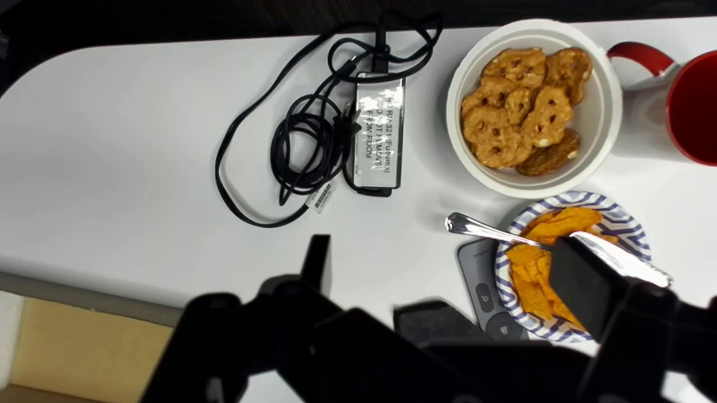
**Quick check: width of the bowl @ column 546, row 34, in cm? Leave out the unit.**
15.3

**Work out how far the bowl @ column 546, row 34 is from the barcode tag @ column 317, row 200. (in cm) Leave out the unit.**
26.0

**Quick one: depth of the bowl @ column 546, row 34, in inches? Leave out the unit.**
14.3

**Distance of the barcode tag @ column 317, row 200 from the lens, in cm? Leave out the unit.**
41.6

